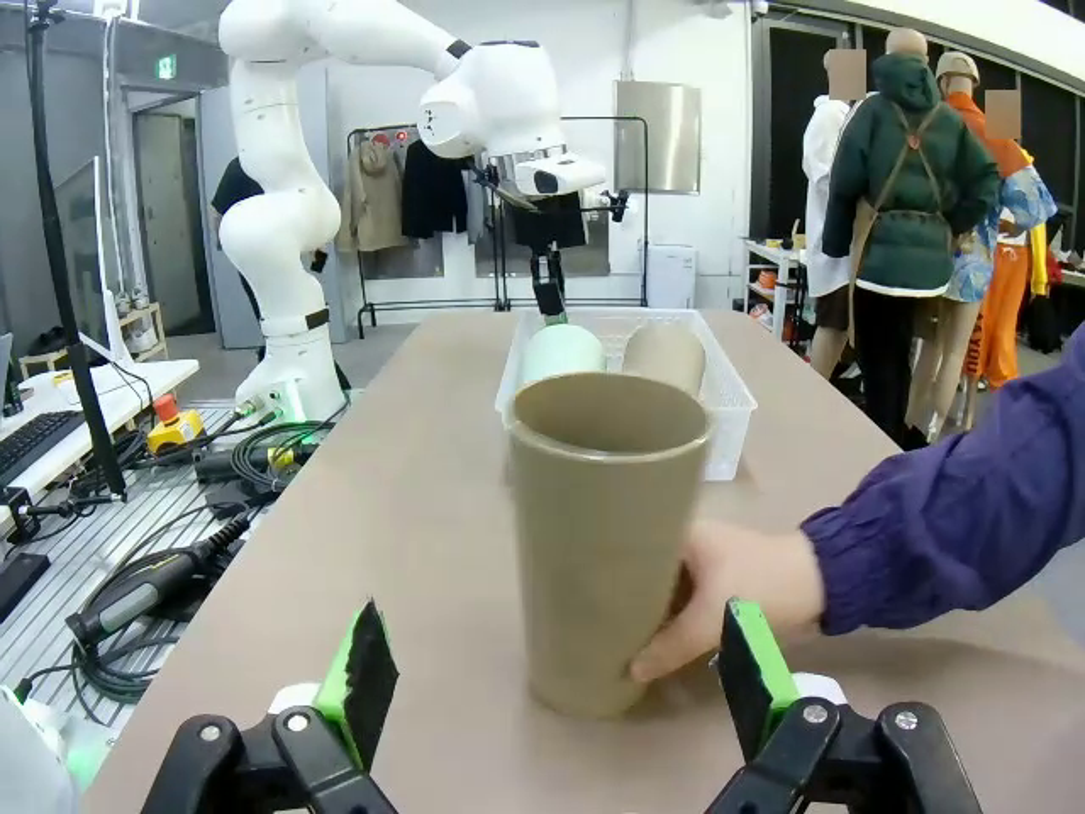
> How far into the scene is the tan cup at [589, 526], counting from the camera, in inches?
It's 8.8 inches away.
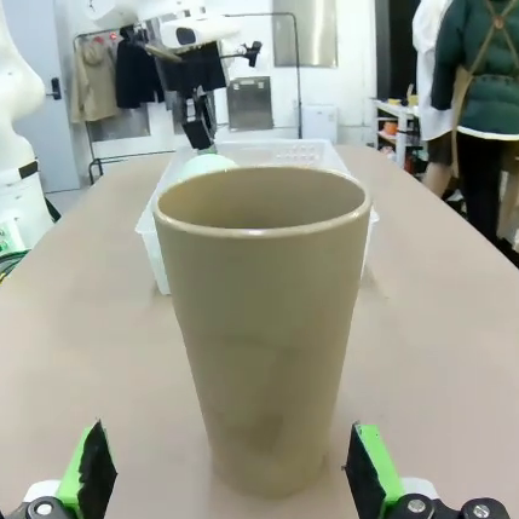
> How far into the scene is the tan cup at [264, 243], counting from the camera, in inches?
It's 5.2 inches away.
